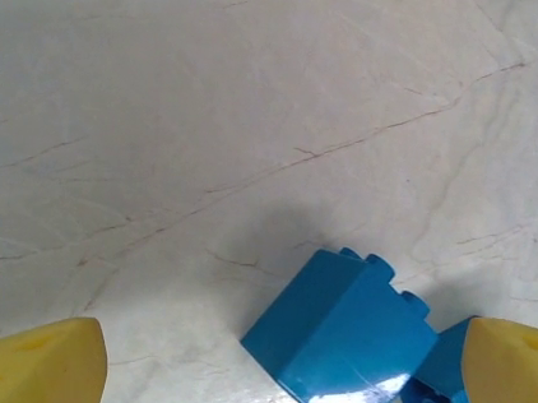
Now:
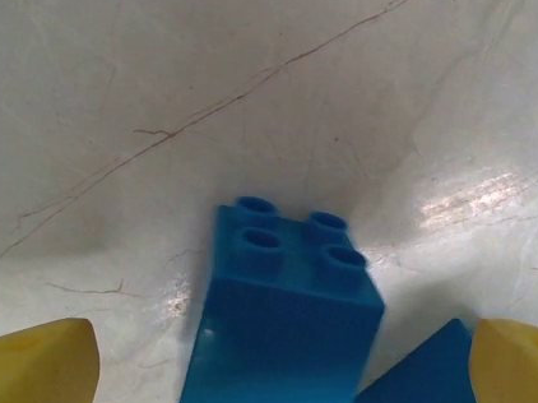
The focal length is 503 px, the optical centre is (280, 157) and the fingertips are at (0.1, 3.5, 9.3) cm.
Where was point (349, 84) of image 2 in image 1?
[418, 148]
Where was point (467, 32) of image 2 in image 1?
[478, 133]
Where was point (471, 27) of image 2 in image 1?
[480, 130]
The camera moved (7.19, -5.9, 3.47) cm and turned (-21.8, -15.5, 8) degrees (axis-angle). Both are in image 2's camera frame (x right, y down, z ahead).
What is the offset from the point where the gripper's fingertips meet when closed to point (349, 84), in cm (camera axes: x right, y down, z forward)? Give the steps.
In image 1: (418, 148)
Lens distortion: small
With the camera's turn undone = (418, 148) rotated by (21.8, 15.5, -8) degrees = (586, -107)
Disparity in x = 586 - 349 = 237 px
Pixels from centre = 586 - 280 = 306 px
Depth = (focal length × move right - pixels from centre × move ahead) / disparity = (503 × 7.19 - 306 × 3.47) / 237 = (3616.57 - 1061.82) / 237 = 2554.75 / 237 = 10.8 cm
Right of the camera = (x - centre x) × depth / focal length = (349 - 280) × 10.8 / 503 = 1.5 cm
Down from the camera = (y - centre y) × depth / focal length = (84 - 157) × 10.8 / 503 = -1.6 cm
Offset = (right, down, depth) - fingertips = (1.5, -1.6, 10.8) - (0.1, 3.5, 9.3) = (1.4, -5.1, 1.5) cm
Would the fingertips close on that exact spot? no
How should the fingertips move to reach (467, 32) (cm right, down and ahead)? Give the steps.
In image 1: (478, 133)
Lens distortion: small
With the camera's turn undone = (478, 133) rotated by (21.8, 15.5, -8) degrees = (676, -146)
Disparity in x = 676 - 467 = 209 px
Pixels from centre = 676 - 280 = 396 px
Depth = (focal length × move right - pixels from centre × move ahead) / disparity = (503 × 7.19 - 396 × 3.47) / 209 = (3616.57 - 1374.12) / 209 = 2242.45 / 209 = 10.7 cm
Right of the camera = (x - centre x) × depth / focal length = (467 - 280) × 10.7 / 503 = 4.0 cm
Down from the camera = (y - centre y) × depth / focal length = (32 - 157) × 10.7 / 503 = -2.7 cm
Offset = (right, down, depth) - fingertips = (4.0, -2.7, 10.7) - (0.1, 3.5, 9.3) = (3.9, -6.2, 1.4) cm
Would the fingertips close on that exact spot? no
